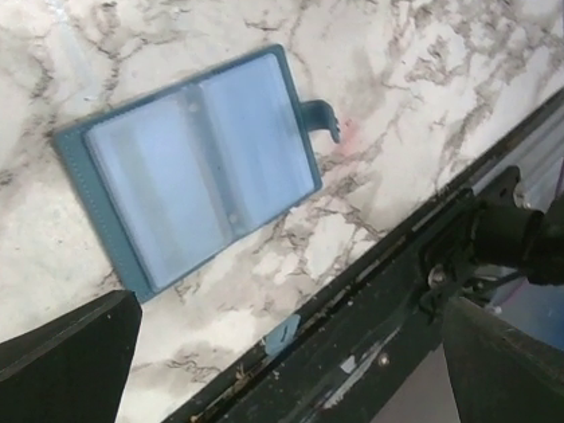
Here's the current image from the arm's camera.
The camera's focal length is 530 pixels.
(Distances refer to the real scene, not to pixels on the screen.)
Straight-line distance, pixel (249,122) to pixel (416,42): 0.201 m.
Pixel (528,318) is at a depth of 0.676 m.
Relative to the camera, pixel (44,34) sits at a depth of 0.257 m.
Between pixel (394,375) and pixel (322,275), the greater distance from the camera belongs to pixel (394,375).
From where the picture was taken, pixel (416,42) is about 0.450 m away.
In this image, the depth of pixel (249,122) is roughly 0.330 m.
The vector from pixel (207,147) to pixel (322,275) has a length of 0.149 m.
